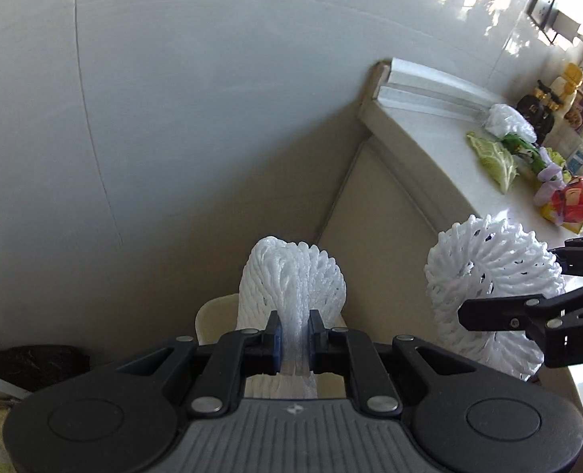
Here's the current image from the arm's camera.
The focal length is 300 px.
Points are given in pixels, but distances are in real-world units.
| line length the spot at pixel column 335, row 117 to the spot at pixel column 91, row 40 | 29.4 centimetres |
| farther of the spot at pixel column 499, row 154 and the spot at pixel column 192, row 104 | The spot at pixel column 499, row 154 |
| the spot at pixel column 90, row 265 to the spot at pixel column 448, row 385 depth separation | 30.6 centimetres |
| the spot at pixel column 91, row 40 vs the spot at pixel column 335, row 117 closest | The spot at pixel column 91, row 40 |
